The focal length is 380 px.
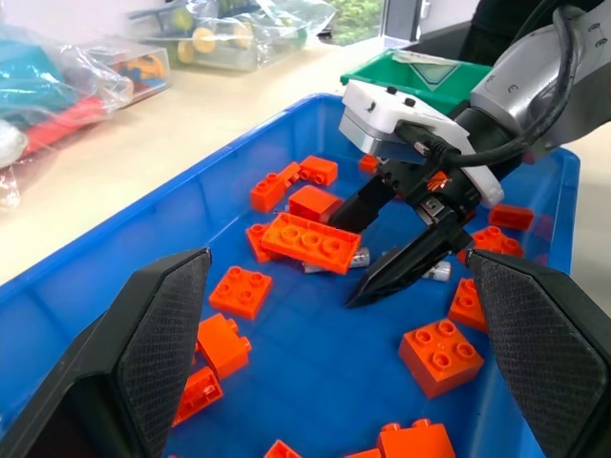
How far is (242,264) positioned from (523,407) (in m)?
0.204

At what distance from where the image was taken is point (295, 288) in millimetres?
244

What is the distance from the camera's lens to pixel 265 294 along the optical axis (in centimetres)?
23.6

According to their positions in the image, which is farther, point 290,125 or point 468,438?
point 290,125

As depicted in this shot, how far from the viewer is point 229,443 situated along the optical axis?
0.174 m

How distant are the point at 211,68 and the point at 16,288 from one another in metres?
0.508

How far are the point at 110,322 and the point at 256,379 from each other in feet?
0.485

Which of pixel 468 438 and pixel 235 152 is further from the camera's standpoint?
pixel 235 152

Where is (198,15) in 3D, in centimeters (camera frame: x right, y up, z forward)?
(-16.2, 33.5, 56.8)

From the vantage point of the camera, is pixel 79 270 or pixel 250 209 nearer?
pixel 79 270

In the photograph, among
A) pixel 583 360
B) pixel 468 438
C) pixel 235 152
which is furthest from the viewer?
pixel 235 152

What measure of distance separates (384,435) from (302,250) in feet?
0.381

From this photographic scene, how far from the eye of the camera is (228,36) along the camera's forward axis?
522 millimetres

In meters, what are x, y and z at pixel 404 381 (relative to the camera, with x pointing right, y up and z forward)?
(0.053, -0.078, 0.197)

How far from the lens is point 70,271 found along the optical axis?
19.2cm

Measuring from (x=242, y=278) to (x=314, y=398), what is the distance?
8.6 cm

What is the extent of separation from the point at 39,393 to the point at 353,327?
0.599 ft

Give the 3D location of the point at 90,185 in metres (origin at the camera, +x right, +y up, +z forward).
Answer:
(-0.201, 0.045, 0.351)

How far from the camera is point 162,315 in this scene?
7.1 cm

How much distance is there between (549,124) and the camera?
0.527ft

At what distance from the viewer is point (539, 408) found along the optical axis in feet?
0.231

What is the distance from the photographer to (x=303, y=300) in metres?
0.237

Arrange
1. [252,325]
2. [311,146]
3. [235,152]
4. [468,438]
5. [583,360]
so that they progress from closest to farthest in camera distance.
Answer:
1. [583,360]
2. [468,438]
3. [252,325]
4. [235,152]
5. [311,146]
